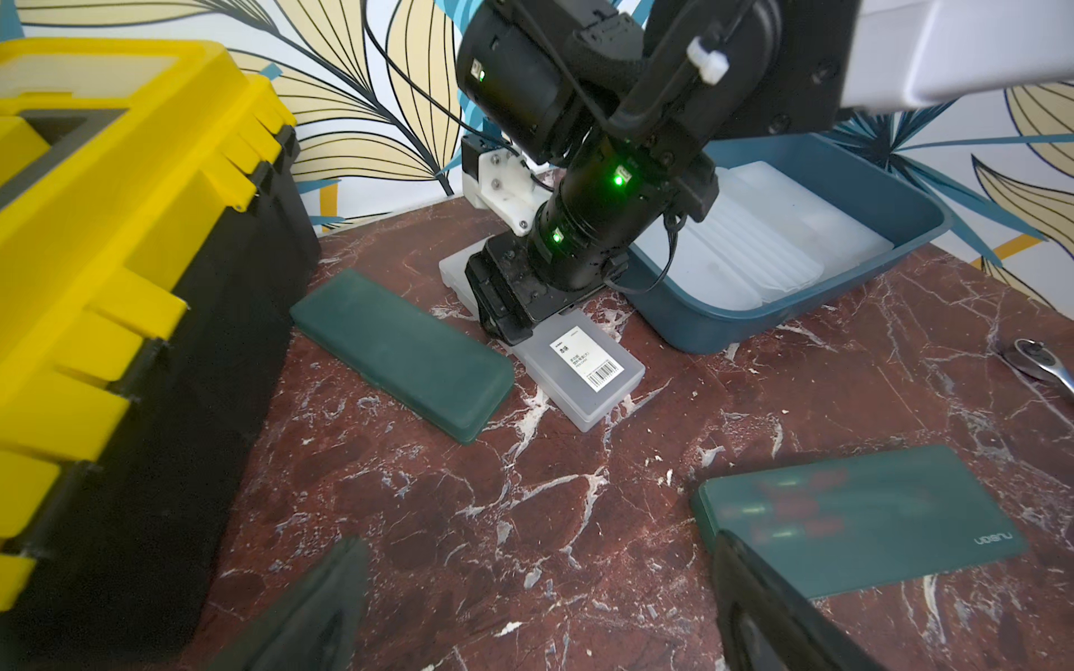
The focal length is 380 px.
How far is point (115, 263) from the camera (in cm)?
16.6
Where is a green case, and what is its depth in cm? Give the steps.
Location: (449, 378)
Endpoints: (376, 386), (425, 312)
Size in pixels = √((425 − 376)² + (386 − 312)²) = 89 px
Actual size ≈ 7.1 cm
Distance = focal length × actual size / size in pixels = 380 × 7.1 / 89 = 30.3 cm
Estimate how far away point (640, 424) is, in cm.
30.6
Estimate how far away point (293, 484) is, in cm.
26.5
